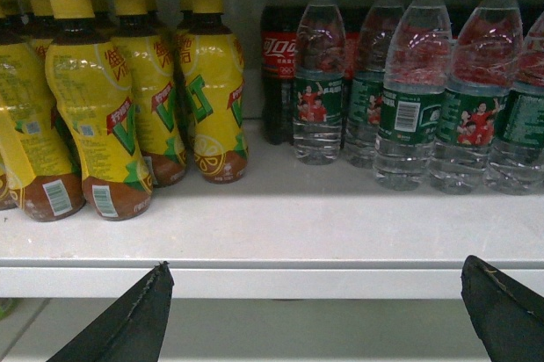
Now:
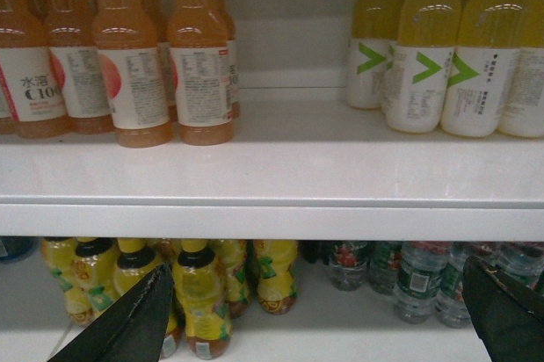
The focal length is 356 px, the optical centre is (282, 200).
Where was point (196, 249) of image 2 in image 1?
[75, 17]
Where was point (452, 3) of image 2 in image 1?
out of view
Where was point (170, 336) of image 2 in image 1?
[59, 182]
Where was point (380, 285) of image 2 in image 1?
[358, 155]
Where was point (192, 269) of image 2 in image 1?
[67, 46]
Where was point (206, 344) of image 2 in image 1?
[106, 189]
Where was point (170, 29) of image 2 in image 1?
out of view
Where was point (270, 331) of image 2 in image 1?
[207, 197]
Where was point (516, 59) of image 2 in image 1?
out of view
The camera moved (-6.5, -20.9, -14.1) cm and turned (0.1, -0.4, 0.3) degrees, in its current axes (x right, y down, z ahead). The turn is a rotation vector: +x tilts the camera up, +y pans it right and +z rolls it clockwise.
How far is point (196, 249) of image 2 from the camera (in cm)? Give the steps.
Match in image 1: (75, 17)
Lens distortion: small
With the camera's turn undone = (75, 17) rotated by (-0.1, 0.4, -0.3) degrees = (78, 20)
Parallax in y = 20 - 249 = -229 px
Pixels from centre = 20 - 200 = -180 px
Depth = (focal length * move down - pixels from centre * move ahead) / parallax = (356 * (-20.9) - (-180) * (-14.1)) / (-229) = (-7440.4 - 2538) / (-229) = -9978.4 / (-229) = 43.6 cm
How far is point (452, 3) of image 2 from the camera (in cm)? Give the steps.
Match in image 1: out of view, so can't triangulate
Depth by eye ≈ 37.6 cm
